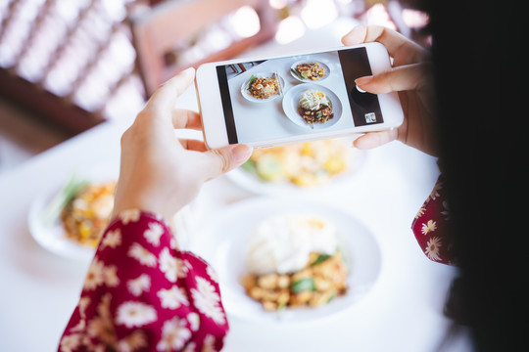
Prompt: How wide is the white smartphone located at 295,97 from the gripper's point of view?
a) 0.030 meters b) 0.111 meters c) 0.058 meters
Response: c) 0.058 meters

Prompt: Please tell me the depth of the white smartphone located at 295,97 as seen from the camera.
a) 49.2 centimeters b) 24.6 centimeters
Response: a) 49.2 centimeters

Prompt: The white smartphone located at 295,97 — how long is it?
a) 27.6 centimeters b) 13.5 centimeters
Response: b) 13.5 centimeters

